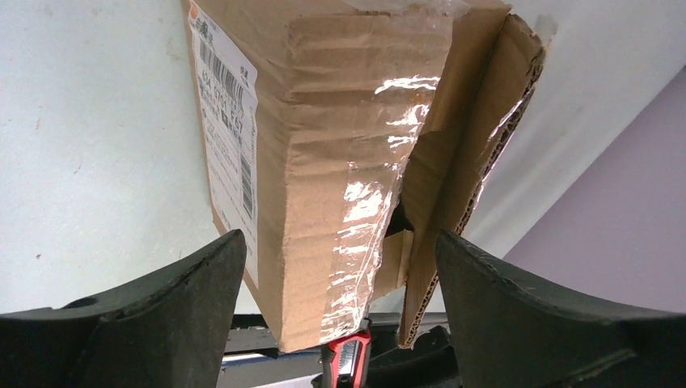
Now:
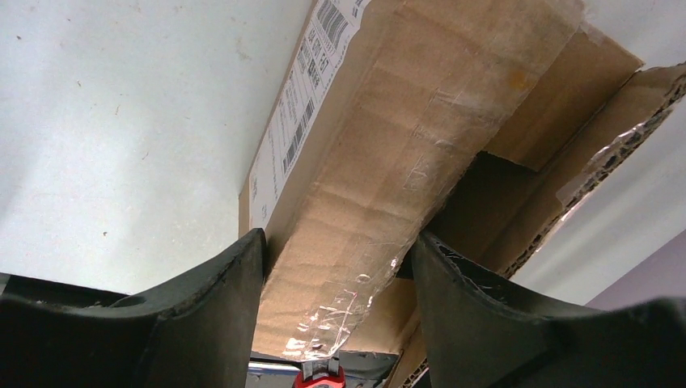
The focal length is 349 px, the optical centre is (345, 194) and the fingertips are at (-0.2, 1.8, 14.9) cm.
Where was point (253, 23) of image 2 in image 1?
[182, 23]
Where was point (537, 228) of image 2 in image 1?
[468, 193]
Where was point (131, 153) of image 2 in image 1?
[60, 168]
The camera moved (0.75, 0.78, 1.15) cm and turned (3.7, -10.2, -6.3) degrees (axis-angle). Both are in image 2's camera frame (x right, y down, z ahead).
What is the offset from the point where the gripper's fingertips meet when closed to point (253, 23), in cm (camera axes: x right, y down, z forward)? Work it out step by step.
Match in image 1: (182, 23)
Lens distortion: small
With the camera's turn undone = (182, 23) rotated by (-3.7, 10.2, 6.3) degrees = (272, 47)
Disparity in y = 47 - 23 = 24 px
Pixels from centre = 47 - 194 = -147 px
Depth = (focal length * move down - pixels from centre * move ahead) / disparity = (349 * 0.78 - (-147) * 1.15) / 24 = (272.22 - (-169.05)) / 24 = 441.27 / 24 = 18.4 cm
Right of the camera: about -4.9 cm
Down from the camera: about -9.2 cm
Offset = (right, down, depth) - fingertips = (-4.9, -9.2, 18.4) - (-0.2, 1.8, 14.9) = (-4.7, -11.0, 3.5) cm
Between the fingers? no
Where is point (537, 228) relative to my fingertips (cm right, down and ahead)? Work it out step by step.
Match in image 1: (468, 193)
Lens distortion: small
With the camera's turn undone = (468, 193) rotated by (-3.7, 10.2, 6.3) degrees = (542, 235)
Disparity in y = 235 - 228 = 7 px, too small to triangulate
Depth: about 13.2 cm
Right of the camera = (x - centre x) * depth / focal length = (537 - 345) * 13.2 / 349 = 7.3 cm
Down from the camera = (y - centre y) * depth / focal length = (228 - 194) * 13.2 / 349 = 1.3 cm
Offset = (right, down, depth) - fingertips = (7.3, 1.3, 13.2) - (-0.2, 1.8, 14.9) = (7.5, -0.5, -1.7) cm
Between the fingers? no
